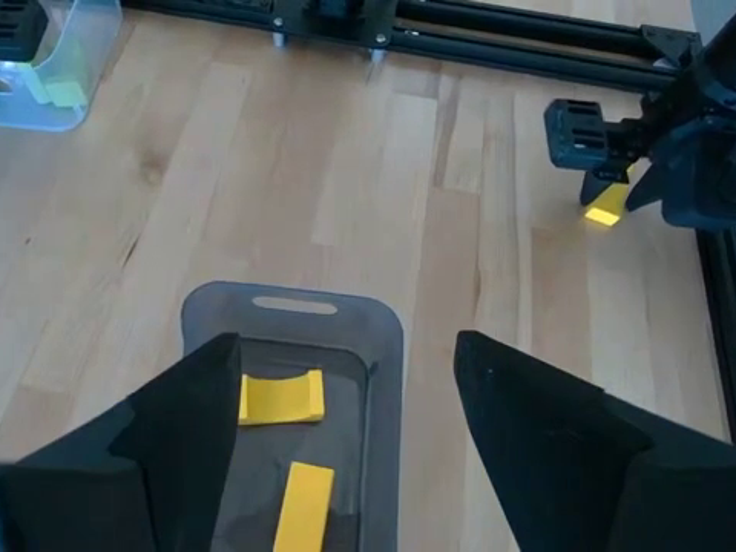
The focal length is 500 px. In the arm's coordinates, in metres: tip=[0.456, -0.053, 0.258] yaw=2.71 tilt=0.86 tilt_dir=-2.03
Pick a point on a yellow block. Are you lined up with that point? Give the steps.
Yellow block: at (301, 528)
Spot straight below the gripper: (317, 484)
Gap right in the picture: about -0.010 m
Gap up in the picture: about -0.026 m
Picture right, in the arm's axes = (cos(yaw), sin(yaw)) = (cos(2.71), sin(2.71)) = (-0.908, 0.418)
Picture up, in the arm's axes = (-sin(yaw), cos(yaw)) = (-0.418, -0.908)
Move = gap right * picture right + gap up * picture up = -0.010 * (-0.908, 0.418) + (-0.026) * (-0.418, -0.908) = (0.020, 0.019) m
Target = tip + move = (0.456, -0.053) + (0.020, 0.019) = (0.476, -0.034) m
Length of the move = sqrt(0.020^2 + 0.019^2) = 0.028 m
Lined up (within 0.02 m)? 0.028 >= 0.02, so no
